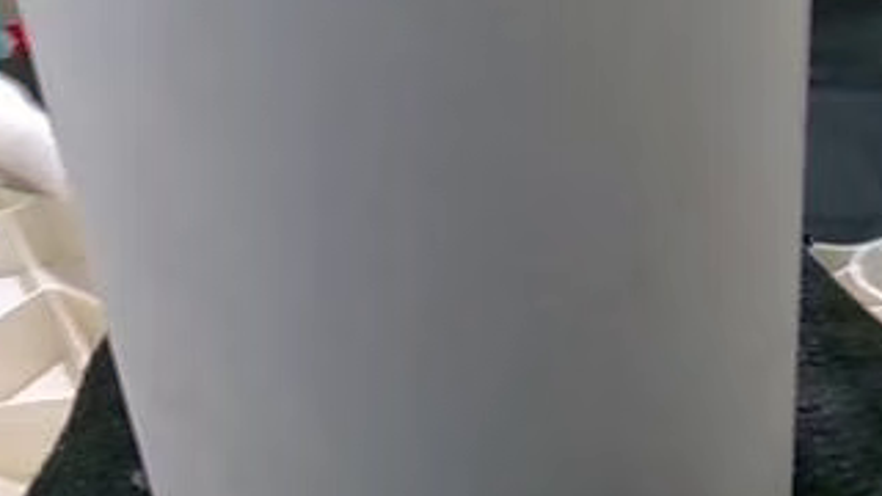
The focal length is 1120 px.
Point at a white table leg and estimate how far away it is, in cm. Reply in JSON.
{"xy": [406, 147], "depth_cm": 5.6}
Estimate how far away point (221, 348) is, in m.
0.06
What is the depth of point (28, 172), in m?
0.50
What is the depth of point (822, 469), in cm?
6.4
